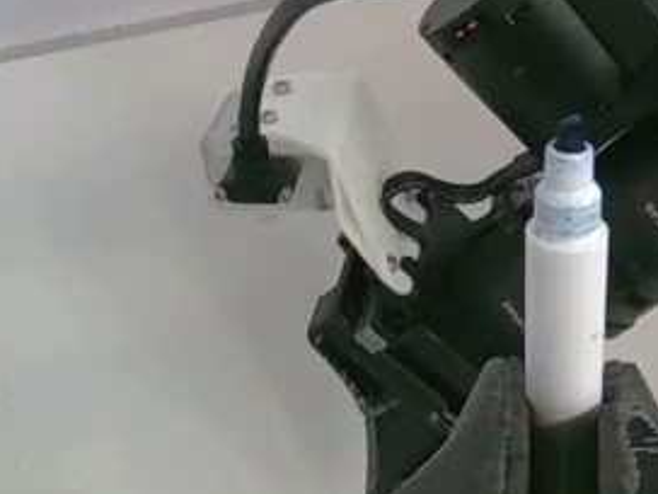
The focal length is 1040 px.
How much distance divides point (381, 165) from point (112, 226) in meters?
0.282

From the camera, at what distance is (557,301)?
4.41 inches

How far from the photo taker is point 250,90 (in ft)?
1.051

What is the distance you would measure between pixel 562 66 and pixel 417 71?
1.355 ft

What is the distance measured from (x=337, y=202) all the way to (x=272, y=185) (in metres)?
0.020

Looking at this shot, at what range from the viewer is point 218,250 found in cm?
58.0

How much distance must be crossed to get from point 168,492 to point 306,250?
152mm

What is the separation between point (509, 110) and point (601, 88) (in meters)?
0.028

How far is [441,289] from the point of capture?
0.330 m

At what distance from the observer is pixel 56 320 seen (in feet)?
1.814

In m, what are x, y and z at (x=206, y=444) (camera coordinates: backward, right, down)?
(-0.502, -0.053, 0.091)

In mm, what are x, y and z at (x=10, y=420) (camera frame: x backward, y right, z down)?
(-516, -139, 79)

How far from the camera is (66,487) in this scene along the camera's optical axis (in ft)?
1.613

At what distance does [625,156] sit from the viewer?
11.42 inches

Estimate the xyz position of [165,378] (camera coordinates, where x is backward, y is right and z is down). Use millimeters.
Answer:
(-528, -74, 63)

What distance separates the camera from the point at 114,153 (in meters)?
0.632

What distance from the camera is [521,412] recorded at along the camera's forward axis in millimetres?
118
